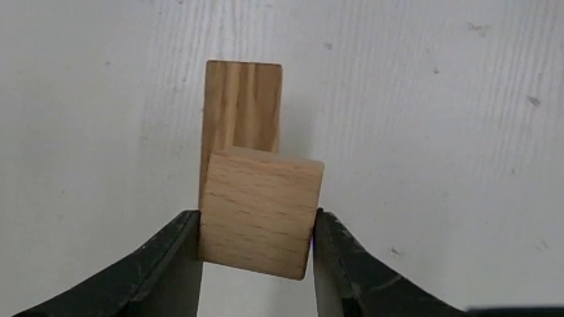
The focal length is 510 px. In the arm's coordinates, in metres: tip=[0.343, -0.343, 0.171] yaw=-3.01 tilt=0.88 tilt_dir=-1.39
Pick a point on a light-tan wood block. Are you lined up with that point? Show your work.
Light-tan wood block: pixel (259, 206)
Going straight down, the gripper lands at: (255, 222)
Gap right in the image: about 0.002 m
Gap up in the image: about 0.006 m
Image right, in the arm's axes = (cos(yaw), sin(yaw)) = (cos(-3.01), sin(-3.01)) = (-0.991, -0.131)
Image up, in the arm's axes = (-sin(yaw), cos(yaw)) = (0.131, -0.991)
Move = gap right * image right + gap up * image up = 0.002 * (-0.991, -0.131) + 0.006 * (0.131, -0.991) = (-0.001, -0.006) m
New position = tip + move = (0.343, -0.343) + (-0.001, -0.006) = (0.342, -0.349) m
Distance to move = sqrt((-0.001)^2 + (-0.006)^2) = 0.006 m
Lined up (within 0.02 m)? 0.006 < 0.02, so yes
